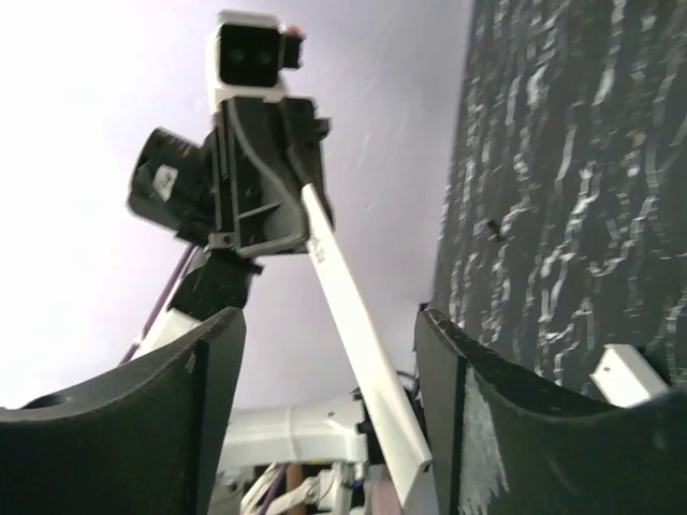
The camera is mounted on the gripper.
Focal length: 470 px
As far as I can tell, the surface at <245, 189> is 28.7 centimetres from the camera.
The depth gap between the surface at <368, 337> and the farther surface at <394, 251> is 65.9 centimetres.
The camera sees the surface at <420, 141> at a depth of 76.4 centimetres.
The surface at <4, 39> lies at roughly 69.1 centimetres from the camera.
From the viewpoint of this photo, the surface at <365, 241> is 80.8 centimetres away.
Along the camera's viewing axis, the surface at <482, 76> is 64.3 centimetres out.
